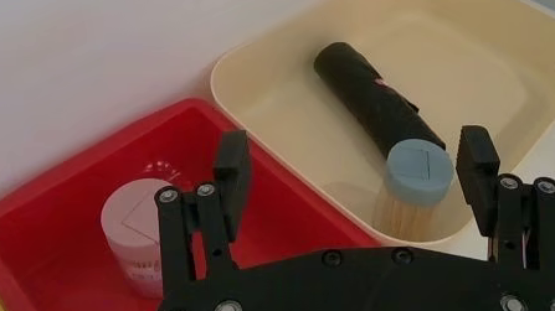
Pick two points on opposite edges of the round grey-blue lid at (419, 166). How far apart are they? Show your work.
Physical span: about 5.2 cm
Opposite edges: (419, 140), (419, 205)
Span in pixels = 205 - 140 = 65 px
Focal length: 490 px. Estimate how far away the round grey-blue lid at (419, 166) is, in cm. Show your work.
Depth = focal length * physical span / span in pixels = 490 * 5.2 / 65 = 39.2 cm
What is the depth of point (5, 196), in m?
0.33
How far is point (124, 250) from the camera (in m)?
0.29
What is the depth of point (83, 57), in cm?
32.1
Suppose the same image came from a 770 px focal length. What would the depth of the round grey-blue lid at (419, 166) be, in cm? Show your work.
Depth = focal length * physical span / span in pixels = 770 * 5.2 / 65 = 61.6 cm
